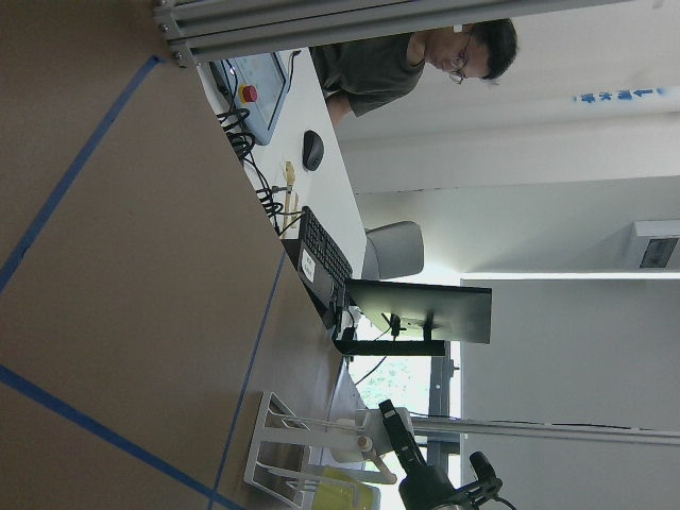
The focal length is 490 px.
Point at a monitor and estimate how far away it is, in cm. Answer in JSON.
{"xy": [432, 312], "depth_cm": 118.0}
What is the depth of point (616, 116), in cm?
230.6
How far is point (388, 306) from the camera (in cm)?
118.2
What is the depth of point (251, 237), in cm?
73.4
